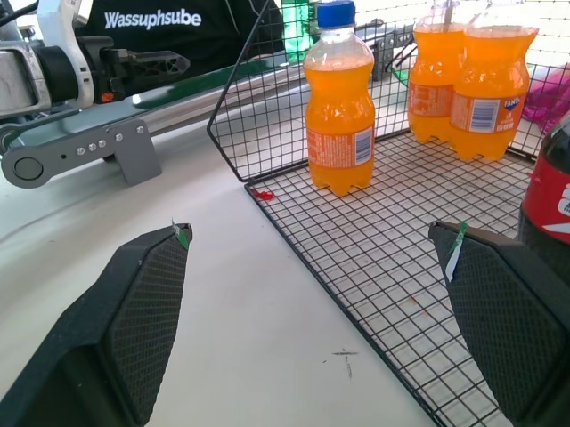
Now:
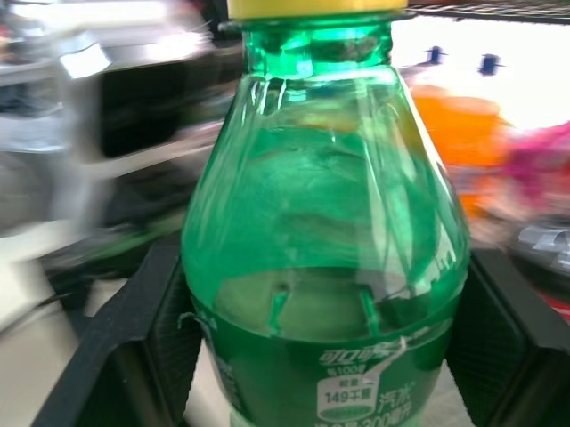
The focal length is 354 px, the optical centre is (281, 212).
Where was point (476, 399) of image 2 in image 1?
on the gripper
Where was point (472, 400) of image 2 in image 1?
on the gripper
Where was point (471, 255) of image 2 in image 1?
on the gripper
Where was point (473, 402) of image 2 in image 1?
on the gripper
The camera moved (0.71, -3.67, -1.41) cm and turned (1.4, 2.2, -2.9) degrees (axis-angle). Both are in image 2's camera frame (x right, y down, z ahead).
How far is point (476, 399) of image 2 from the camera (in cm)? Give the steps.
Match in image 1: it moves with the camera, so can't triangulate
Estimated depth ≈ 6.8 cm
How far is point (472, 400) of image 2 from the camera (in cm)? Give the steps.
Match in image 1: it moves with the camera, so can't triangulate
Estimated depth ≈ 6.9 cm
